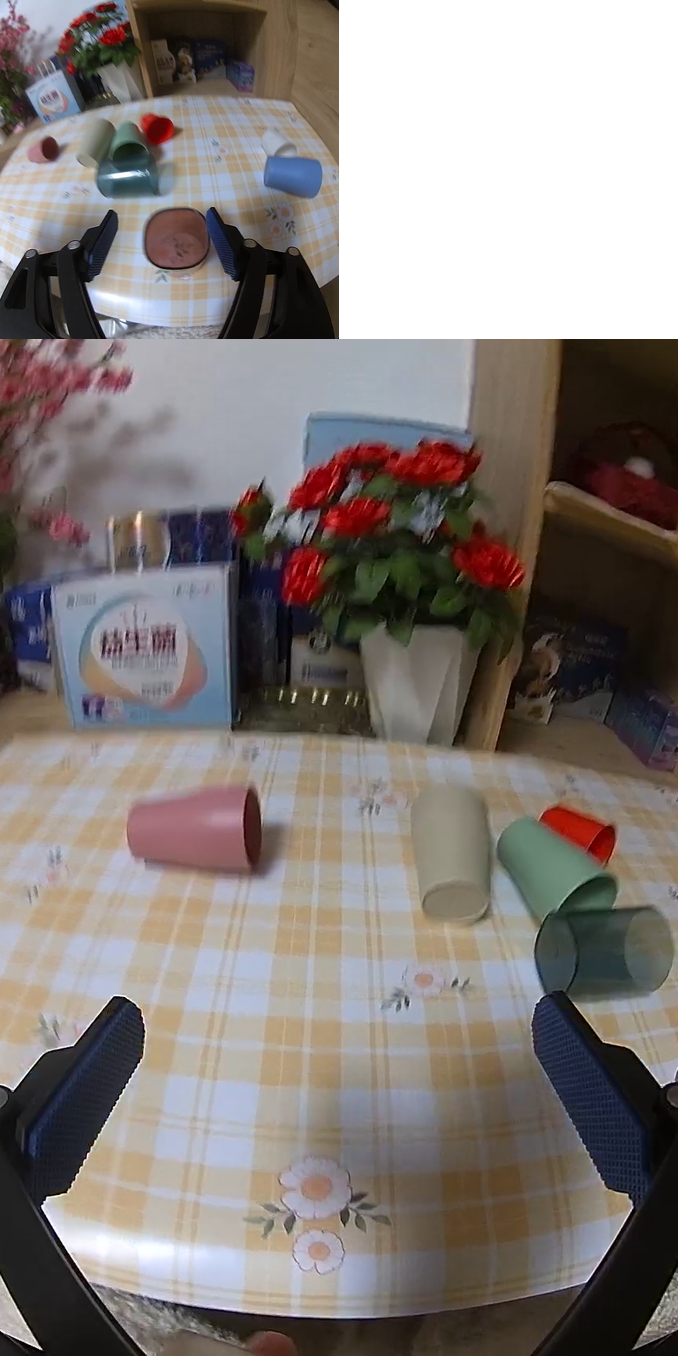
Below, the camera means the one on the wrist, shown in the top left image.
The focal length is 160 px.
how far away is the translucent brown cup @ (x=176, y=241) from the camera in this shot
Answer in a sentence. The distance from the camera to the translucent brown cup @ (x=176, y=241) is 13.1 cm.
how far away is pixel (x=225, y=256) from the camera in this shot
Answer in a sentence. The distance from the camera to pixel (x=225, y=256) is 7.3 cm.
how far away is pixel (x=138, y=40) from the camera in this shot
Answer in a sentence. The distance from the camera to pixel (x=138, y=40) is 35.9 cm.
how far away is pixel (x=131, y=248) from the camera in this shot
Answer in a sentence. The distance from the camera to pixel (x=131, y=248) is 21.6 cm.
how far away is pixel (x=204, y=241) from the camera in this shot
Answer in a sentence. The distance from the camera to pixel (x=204, y=241) is 12.6 cm.
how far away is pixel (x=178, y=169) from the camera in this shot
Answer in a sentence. The distance from the camera to pixel (x=178, y=169) is 30.7 cm.
